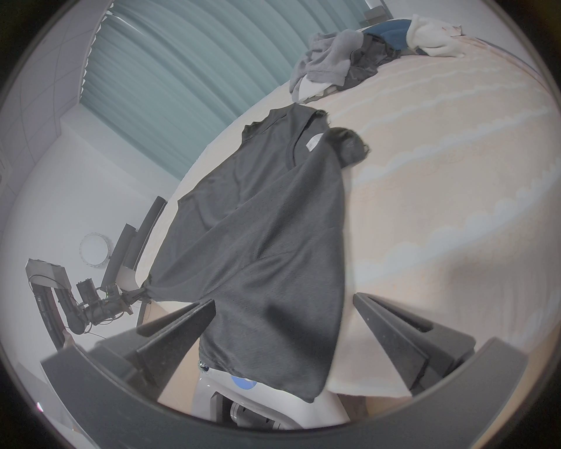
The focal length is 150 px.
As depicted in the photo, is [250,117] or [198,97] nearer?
[250,117]

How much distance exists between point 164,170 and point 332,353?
9.834ft

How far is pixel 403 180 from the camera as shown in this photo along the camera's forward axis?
0.311 feet

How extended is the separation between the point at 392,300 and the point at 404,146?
130 millimetres

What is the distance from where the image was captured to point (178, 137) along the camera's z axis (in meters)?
1.606

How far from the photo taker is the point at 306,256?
114 millimetres

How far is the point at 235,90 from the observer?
1.146 m

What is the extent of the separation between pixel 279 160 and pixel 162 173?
110.06 inches

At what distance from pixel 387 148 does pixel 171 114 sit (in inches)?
88.39

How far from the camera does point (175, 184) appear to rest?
222.9 centimetres

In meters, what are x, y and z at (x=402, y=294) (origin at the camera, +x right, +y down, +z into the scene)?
(0.067, 0.038, 0.065)

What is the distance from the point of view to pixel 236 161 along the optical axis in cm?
34.1

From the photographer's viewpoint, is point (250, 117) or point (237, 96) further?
point (237, 96)

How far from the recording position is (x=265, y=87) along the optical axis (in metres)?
1.117

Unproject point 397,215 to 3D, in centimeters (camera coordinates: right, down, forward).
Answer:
(8.0, -0.6, 8.7)

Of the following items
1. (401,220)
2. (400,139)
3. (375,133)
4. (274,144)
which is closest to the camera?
(401,220)

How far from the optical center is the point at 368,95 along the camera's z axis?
0.585ft

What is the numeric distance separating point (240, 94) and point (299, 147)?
1.585 meters

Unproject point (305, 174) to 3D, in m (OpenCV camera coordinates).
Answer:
(0.024, -0.047, 0.136)

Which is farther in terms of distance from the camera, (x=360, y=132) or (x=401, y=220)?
(x=360, y=132)

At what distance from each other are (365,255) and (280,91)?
970 millimetres

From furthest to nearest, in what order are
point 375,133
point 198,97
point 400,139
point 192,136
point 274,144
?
point 192,136
point 198,97
point 274,144
point 375,133
point 400,139

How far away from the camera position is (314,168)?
13.6cm
